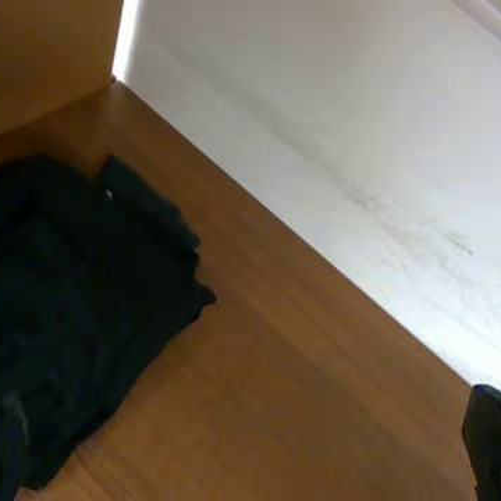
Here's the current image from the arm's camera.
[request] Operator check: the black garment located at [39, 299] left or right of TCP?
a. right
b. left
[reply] b
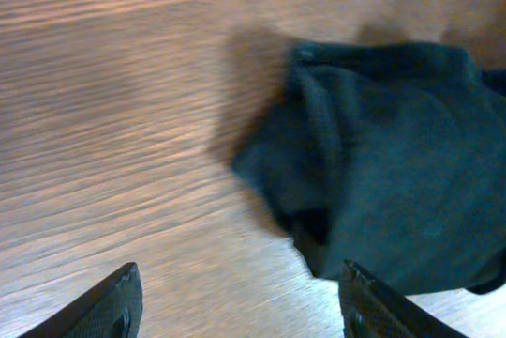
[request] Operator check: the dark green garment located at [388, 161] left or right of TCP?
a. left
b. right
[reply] b
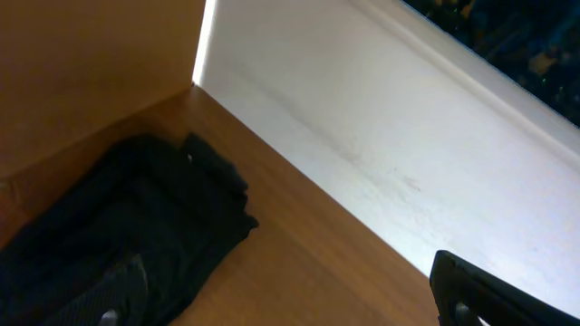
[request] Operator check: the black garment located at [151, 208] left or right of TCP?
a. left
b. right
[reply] a
